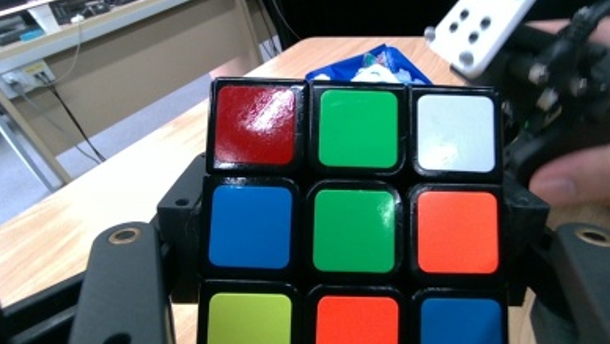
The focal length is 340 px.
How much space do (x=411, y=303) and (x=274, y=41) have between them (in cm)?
205.5

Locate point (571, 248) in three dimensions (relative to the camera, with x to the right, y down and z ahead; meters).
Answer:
(0.050, 0.014, 0.065)

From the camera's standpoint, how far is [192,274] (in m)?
0.08

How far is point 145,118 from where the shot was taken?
2154 mm

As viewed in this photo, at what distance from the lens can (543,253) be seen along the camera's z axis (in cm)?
7.2

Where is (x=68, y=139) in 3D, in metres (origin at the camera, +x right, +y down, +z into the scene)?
(-0.970, -0.135, 1.367)

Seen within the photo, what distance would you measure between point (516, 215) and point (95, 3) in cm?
194.3

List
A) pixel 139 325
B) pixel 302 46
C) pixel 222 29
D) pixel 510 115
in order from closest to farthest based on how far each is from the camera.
1. pixel 139 325
2. pixel 510 115
3. pixel 302 46
4. pixel 222 29

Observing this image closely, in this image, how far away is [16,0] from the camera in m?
1.43

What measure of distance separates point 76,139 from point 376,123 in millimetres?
1637

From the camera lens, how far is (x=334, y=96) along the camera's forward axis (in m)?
0.07

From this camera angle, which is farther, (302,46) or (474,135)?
(302,46)

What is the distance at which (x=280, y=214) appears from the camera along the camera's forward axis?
0.07m

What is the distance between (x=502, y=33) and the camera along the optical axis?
0.15 m

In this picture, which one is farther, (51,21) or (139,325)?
(51,21)

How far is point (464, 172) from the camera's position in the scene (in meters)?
0.07

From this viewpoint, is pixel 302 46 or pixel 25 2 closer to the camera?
pixel 302 46

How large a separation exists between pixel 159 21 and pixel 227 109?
1.72m

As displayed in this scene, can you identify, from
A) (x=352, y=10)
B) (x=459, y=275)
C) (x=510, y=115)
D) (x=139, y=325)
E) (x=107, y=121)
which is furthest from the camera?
(x=107, y=121)

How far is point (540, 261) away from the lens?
72mm

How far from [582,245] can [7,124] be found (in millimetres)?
1823

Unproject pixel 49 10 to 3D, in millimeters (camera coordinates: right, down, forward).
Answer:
(-1005, -637, 1298)

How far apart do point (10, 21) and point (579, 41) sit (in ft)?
6.53
